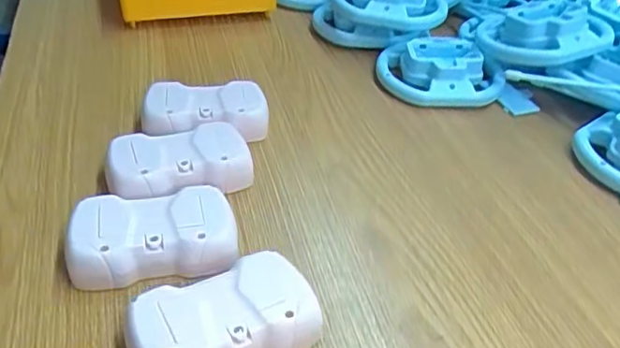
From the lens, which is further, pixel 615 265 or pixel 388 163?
pixel 388 163

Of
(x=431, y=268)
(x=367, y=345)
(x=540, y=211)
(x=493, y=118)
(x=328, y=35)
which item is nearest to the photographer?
(x=367, y=345)

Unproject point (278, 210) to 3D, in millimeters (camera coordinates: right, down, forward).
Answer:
(-19, 23, 359)

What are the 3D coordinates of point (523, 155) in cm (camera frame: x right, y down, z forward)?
(16.3, -1.4, 44.9)

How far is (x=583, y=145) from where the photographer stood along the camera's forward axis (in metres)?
0.434

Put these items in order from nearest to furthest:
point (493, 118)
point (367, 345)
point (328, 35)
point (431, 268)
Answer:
1. point (367, 345)
2. point (431, 268)
3. point (493, 118)
4. point (328, 35)

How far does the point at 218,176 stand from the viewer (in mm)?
360

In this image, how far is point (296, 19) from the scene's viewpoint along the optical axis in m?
0.655

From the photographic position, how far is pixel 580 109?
19.52 inches

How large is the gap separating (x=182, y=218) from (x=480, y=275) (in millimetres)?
170

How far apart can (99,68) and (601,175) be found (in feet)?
1.601

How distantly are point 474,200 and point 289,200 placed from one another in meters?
0.124

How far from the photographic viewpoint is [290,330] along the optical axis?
0.268 meters

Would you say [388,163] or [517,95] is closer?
[388,163]

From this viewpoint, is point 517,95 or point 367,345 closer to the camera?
point 367,345

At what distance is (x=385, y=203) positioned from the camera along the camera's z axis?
373 millimetres

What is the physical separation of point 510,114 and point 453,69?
61 mm

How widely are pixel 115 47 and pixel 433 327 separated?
0.414 meters

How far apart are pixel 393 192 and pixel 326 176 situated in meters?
0.046

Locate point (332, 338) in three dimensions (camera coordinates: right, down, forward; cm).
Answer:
(1.1, 8.0, 28.4)

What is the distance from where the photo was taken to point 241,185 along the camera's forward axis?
37.3cm

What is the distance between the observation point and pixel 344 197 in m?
0.381

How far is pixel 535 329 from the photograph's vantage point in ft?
0.989
